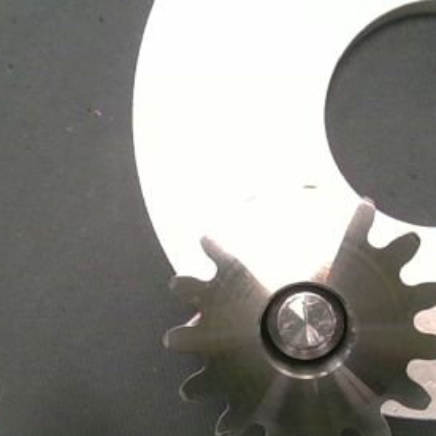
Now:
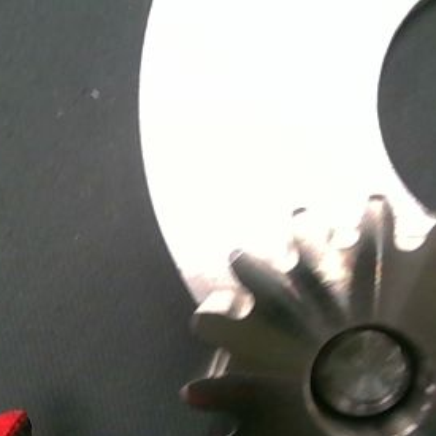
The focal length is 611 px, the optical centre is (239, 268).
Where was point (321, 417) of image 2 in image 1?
[270, 357]
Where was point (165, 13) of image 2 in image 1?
[153, 47]
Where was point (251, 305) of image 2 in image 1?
[215, 271]
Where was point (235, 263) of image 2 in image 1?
[201, 242]
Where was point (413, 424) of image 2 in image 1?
[340, 361]
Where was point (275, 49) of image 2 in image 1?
[241, 75]
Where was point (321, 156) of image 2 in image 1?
[280, 160]
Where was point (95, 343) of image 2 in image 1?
[99, 316]
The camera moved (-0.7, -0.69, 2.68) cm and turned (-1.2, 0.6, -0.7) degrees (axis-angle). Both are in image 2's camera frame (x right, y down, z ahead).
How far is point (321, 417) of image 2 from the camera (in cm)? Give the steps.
In image 1: (270, 357)
Lens distortion: small
Corrected for the turn = (270, 357) rotated by (1.2, -0.6, 0.7) degrees = (263, 344)
Parallax in y = 344 - 417 = -73 px
Pixels from centre = 344 - 268 = 76 px
Depth = (focal length · move down - pixels from centre · move ahead) / parallax = (611 · (-0.69) - 76 · 2.68) / (-73) = (-421.59 - 203.68) / (-73) = -625.27 / (-73) = 8.6 cm
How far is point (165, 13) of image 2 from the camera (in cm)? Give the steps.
In image 1: (153, 47)
Lens distortion: small
Corrected for the turn = (153, 47) rotated by (1.2, -0.6, 0.7) degrees = (149, 31)
Parallax in y = 31 - 13 = 18 px
Pixels from centre = 31 - 268 = -237 px
Depth = (focal length · move down - pixels from centre · move ahead) / parallax = (611 · (-0.69) - (-237) · 2.68) / 18 = (-421.59 - (-635.16)) / 18 = 213.57 / 18 = 11.9 cm
